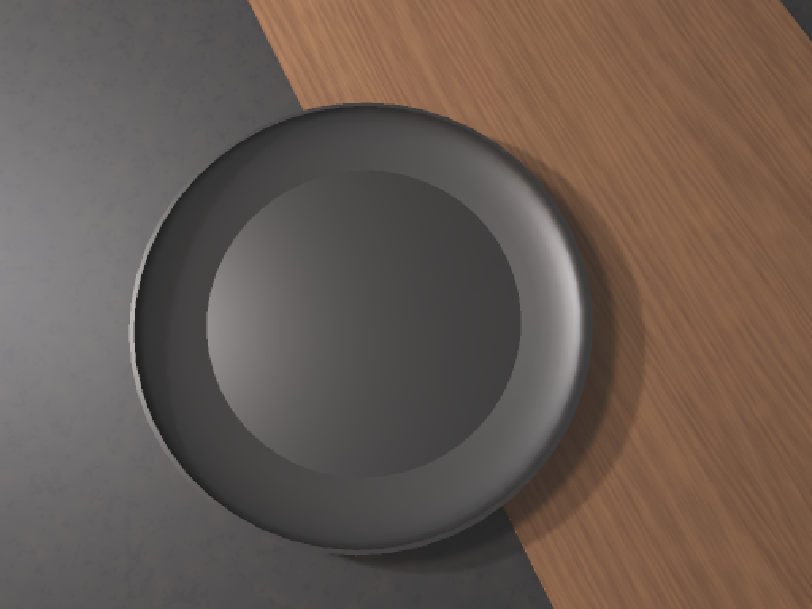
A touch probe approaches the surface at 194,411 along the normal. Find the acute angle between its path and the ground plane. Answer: About 68°.
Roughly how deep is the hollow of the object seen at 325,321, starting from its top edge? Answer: About 15 mm.
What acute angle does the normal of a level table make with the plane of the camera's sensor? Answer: About 76°.
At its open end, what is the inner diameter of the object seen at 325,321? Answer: About 203 mm.
